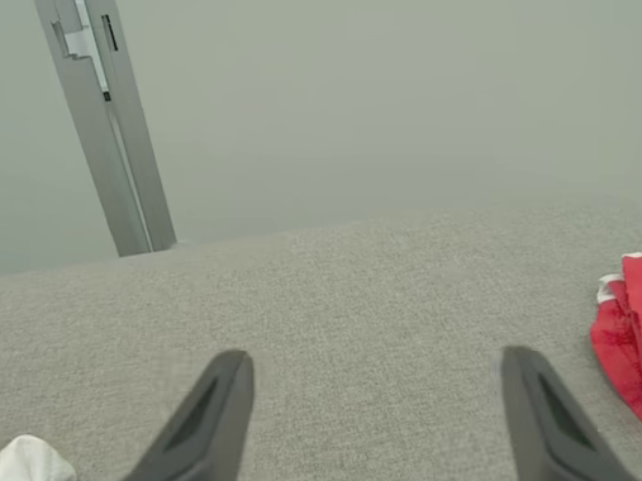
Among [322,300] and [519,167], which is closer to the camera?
[322,300]

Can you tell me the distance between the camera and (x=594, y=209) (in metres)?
0.457

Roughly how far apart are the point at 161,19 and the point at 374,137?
254 mm

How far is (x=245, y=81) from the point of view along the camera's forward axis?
69.6cm

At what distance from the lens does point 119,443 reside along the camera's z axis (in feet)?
0.871

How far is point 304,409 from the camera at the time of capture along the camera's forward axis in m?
0.277

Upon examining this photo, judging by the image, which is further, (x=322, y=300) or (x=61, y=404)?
(x=322, y=300)

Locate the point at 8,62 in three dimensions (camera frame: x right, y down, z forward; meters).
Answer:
(-0.312, -0.176, 0.659)

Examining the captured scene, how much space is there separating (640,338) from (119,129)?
590 mm

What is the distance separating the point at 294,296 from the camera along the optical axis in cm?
37.0

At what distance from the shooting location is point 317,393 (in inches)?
11.31

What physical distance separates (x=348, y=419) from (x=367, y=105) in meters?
0.509

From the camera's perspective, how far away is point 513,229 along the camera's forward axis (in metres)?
0.434

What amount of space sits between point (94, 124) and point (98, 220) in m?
0.108

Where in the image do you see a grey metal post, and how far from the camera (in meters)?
(89, 53), 0.669 meters

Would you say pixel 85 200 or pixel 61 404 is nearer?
pixel 61 404

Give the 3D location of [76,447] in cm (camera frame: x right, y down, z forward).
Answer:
(-10.6, 9.0, 26.7)

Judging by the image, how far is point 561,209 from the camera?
461mm
